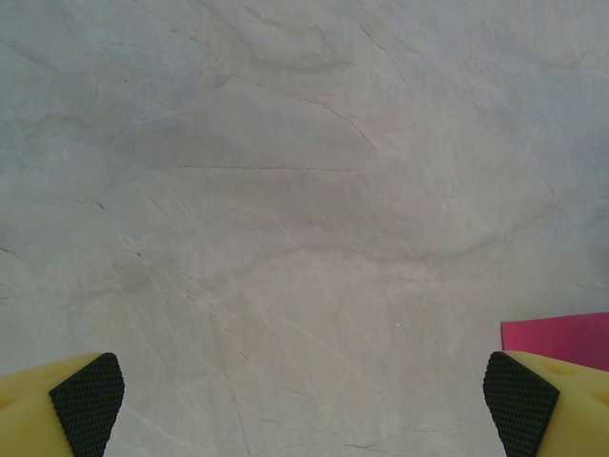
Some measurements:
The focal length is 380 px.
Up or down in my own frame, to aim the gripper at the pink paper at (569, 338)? down
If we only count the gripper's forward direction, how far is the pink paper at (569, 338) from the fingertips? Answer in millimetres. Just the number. 146
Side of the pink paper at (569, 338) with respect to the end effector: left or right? right
